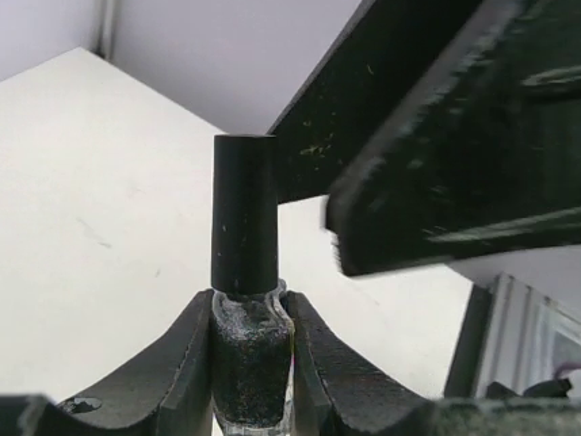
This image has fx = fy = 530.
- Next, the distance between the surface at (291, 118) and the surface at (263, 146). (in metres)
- 0.02m
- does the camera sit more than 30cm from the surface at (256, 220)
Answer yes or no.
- No
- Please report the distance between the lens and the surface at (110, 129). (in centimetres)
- 72cm
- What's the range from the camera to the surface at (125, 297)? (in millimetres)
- 552mm
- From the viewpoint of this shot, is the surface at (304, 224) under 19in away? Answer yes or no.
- No
